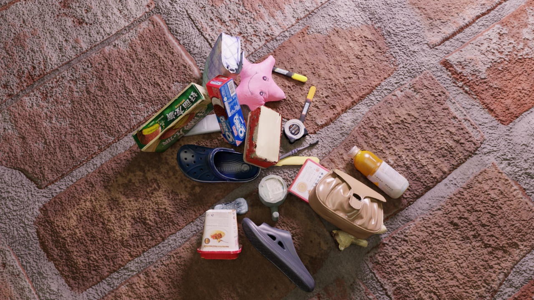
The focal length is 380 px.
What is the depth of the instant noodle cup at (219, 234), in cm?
104.9
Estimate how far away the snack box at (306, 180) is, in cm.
111.1
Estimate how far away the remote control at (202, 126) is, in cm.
117.4
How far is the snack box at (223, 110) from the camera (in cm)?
108.5
